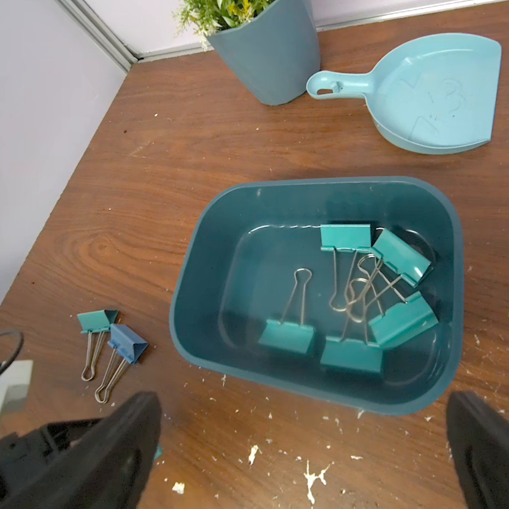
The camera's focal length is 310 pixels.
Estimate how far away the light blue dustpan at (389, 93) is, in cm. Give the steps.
Actual size ≈ 20.1 cm
Edges: (309, 93), (496, 93)
Size in the image = 496 - 309 = 187 px
Distance from the camera = focal length · actual size / size in the image = 310 · 20.1 / 187 = 33.3 cm
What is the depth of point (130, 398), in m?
0.091
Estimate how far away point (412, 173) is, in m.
0.326
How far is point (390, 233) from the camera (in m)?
0.284
